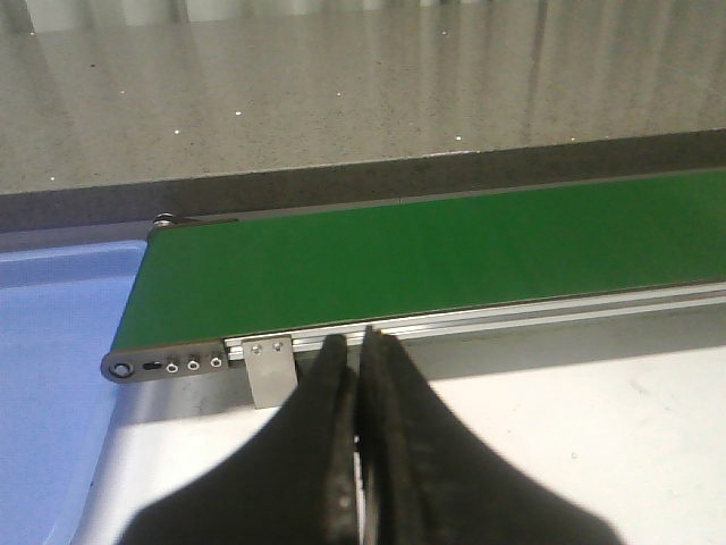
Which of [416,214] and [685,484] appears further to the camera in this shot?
[416,214]

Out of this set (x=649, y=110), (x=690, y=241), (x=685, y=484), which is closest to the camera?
(x=685, y=484)

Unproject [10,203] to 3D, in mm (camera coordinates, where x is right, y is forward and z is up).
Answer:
(-324, 515, 40)

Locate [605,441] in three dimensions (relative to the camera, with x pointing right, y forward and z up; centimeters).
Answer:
(16.3, 37.8, -13.1)

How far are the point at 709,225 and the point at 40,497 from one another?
1.733 ft

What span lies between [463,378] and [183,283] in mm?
229

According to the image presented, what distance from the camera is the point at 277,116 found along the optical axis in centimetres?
63.7

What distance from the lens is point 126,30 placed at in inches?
40.18

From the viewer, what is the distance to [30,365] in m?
0.458

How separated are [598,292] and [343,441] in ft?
1.161

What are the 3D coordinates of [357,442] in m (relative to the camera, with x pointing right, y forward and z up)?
(-0.001, 0.111, -0.039)

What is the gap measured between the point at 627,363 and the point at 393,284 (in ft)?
0.634

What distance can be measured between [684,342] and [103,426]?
0.439 m

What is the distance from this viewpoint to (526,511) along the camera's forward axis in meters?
0.062

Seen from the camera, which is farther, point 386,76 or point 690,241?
point 386,76

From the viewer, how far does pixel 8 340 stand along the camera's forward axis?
483mm

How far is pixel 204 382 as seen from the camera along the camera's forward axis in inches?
17.20

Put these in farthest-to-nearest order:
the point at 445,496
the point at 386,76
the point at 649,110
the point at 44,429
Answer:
the point at 386,76, the point at 649,110, the point at 44,429, the point at 445,496

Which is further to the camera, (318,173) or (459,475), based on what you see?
(318,173)

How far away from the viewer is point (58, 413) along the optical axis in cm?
41.4

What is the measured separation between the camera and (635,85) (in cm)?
65.7

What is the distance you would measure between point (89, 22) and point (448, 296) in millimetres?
960

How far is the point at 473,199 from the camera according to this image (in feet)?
1.676
